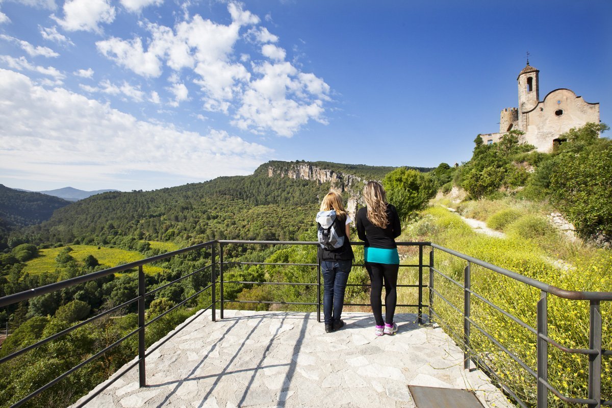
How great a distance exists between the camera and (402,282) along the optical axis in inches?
264

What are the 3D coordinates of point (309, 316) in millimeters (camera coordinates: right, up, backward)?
(49, -1454, -3648)

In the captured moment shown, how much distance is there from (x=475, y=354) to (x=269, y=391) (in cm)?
168

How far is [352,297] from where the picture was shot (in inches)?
275

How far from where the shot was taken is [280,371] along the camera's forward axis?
2.40m

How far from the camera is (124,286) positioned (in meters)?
35.1

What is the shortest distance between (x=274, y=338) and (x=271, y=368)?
584mm

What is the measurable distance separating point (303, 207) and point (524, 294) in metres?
62.8

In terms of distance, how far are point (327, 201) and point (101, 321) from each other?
1927 centimetres

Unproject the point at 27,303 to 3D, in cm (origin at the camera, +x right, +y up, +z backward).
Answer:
(-3442, -1225, -3484)

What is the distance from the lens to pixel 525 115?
23.1 meters

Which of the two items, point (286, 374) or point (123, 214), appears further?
point (123, 214)

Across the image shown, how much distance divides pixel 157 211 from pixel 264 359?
8203 cm

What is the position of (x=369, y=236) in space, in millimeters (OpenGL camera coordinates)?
(654, -334, -2908)

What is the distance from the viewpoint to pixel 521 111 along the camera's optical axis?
25.1 meters

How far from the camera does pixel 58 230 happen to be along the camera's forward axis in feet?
250

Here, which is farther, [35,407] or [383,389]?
[35,407]

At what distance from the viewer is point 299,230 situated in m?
45.6

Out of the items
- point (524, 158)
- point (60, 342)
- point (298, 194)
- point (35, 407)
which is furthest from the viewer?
point (298, 194)

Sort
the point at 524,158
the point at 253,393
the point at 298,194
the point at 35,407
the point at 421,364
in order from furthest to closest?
the point at 298,194 > the point at 524,158 > the point at 35,407 > the point at 421,364 > the point at 253,393

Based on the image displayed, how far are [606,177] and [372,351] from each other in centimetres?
809

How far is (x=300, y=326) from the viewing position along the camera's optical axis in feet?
10.9

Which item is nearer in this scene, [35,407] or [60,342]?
[35,407]
